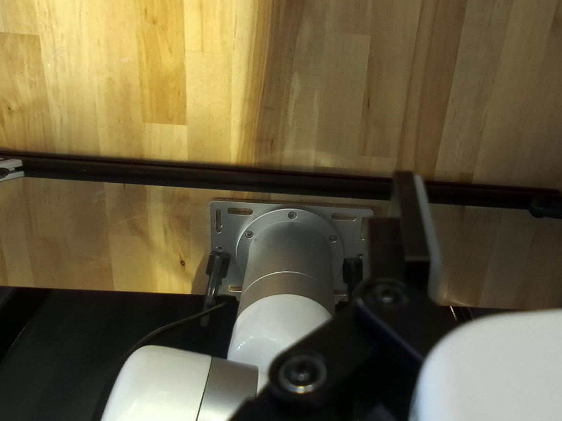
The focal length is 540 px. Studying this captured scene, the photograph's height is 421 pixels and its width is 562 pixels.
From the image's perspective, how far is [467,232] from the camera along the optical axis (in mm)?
632

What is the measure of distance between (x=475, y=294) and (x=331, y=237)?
0.208m

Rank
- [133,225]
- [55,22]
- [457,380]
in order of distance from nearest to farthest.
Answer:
[457,380] < [55,22] < [133,225]

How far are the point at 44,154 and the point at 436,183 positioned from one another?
429 millimetres

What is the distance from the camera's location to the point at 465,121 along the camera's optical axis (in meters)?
0.572

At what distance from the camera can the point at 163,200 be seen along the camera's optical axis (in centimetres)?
62.6

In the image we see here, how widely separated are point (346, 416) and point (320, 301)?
400 mm

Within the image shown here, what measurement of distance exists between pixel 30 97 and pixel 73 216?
0.138m

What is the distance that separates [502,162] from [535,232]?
10.7 cm

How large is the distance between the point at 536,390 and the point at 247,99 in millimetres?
531

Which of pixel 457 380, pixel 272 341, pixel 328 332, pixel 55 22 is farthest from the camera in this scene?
pixel 55 22

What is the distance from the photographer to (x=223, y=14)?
535 mm

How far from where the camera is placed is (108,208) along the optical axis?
0.636 m

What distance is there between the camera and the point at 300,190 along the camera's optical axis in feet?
1.967

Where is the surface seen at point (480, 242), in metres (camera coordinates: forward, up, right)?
(0.637, -0.040, 0.244)

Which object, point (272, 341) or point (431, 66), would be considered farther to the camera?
point (431, 66)

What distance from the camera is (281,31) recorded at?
1.770 ft

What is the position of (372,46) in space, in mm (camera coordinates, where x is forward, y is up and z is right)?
(542, 167, 94)

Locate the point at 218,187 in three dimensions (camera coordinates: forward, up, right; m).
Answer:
(0.601, 0.025, -0.066)

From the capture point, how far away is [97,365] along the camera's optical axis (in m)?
0.935

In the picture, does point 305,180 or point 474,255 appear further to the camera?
point 474,255

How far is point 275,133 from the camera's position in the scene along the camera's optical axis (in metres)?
0.588

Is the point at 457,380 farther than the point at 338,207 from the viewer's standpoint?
No
